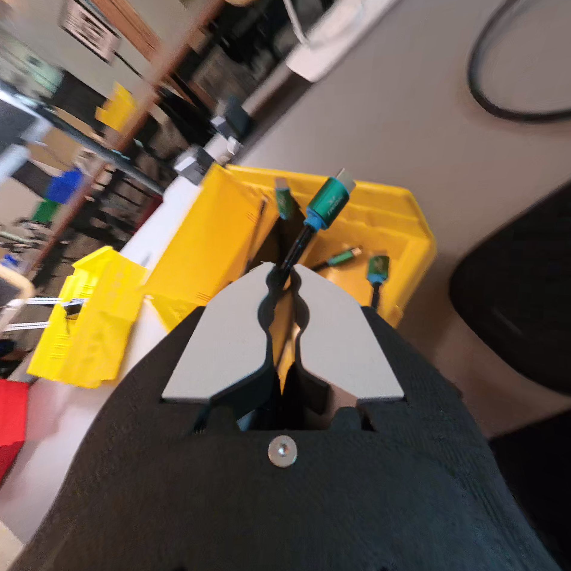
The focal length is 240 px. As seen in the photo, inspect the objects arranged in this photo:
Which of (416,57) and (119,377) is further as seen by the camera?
(119,377)

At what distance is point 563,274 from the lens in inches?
6.67

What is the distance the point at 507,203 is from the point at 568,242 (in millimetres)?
64

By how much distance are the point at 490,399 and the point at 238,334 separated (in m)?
0.21

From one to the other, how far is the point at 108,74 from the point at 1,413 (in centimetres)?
502.5

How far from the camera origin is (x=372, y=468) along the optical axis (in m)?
0.05

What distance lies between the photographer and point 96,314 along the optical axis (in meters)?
0.49

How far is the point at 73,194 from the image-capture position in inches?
67.38

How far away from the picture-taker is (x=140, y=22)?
1803 mm

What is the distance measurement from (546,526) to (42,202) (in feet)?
9.22

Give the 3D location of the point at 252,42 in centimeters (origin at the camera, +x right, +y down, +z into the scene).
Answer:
(-19.2, -141.4, 140.6)

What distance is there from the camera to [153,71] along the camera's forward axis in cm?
144.5

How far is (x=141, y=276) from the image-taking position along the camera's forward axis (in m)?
0.58

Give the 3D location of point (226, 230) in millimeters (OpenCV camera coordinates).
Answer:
(-95, -88, 387)

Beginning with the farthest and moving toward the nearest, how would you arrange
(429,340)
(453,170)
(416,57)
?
(416,57) → (453,170) → (429,340)

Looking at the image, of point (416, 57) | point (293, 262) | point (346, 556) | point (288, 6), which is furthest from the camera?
point (288, 6)

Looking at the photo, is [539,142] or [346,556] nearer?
[346,556]

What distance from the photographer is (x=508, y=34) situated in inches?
10.92

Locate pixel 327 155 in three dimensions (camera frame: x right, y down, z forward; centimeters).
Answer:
(6.5, -20.3, 37.7)

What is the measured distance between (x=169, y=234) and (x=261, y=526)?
661mm

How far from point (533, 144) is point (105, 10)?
2.79 m

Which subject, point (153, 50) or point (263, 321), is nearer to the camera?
point (263, 321)

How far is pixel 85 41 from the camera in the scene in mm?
1890
